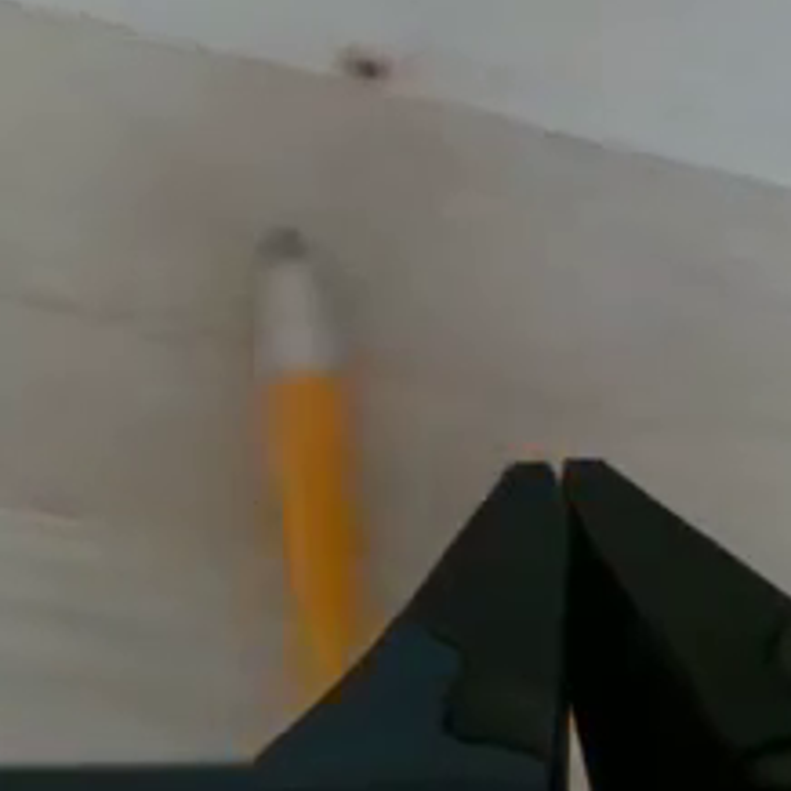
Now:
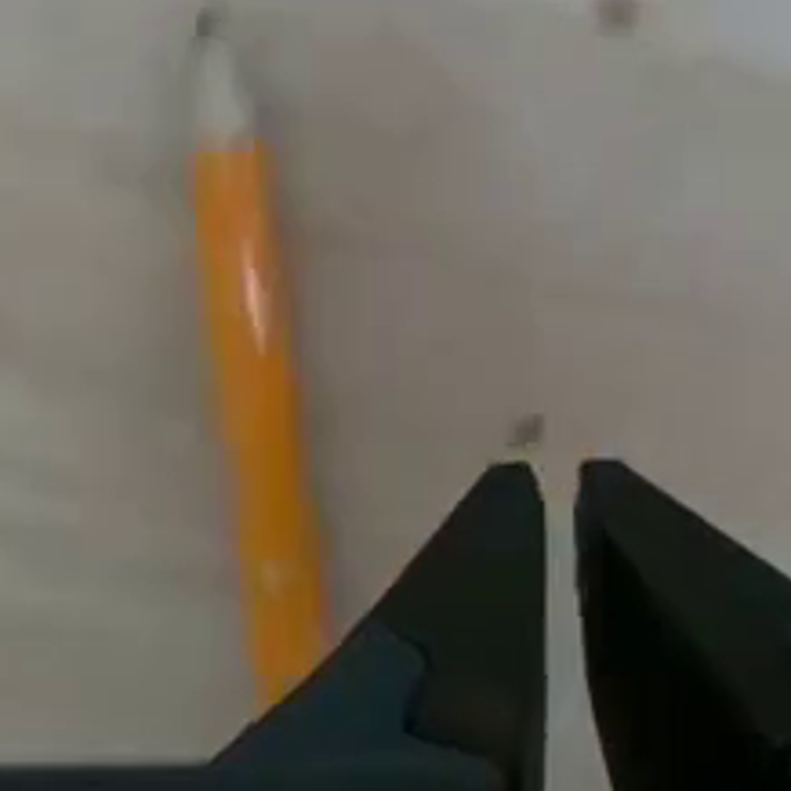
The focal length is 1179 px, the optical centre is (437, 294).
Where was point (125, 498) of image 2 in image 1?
out of view
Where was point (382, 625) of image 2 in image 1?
on the gripper
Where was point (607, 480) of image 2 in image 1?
on the gripper
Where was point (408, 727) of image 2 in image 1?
on the gripper
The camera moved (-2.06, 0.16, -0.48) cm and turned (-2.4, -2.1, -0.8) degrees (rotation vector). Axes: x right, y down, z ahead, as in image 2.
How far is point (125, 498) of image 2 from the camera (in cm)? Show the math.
Match in image 1: out of view, so can't triangulate
Estimated depth ~ 12.1 cm
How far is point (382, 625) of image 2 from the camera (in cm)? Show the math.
Match in image 1: it moves with the camera, so can't triangulate
Estimated depth ~ 7.3 cm
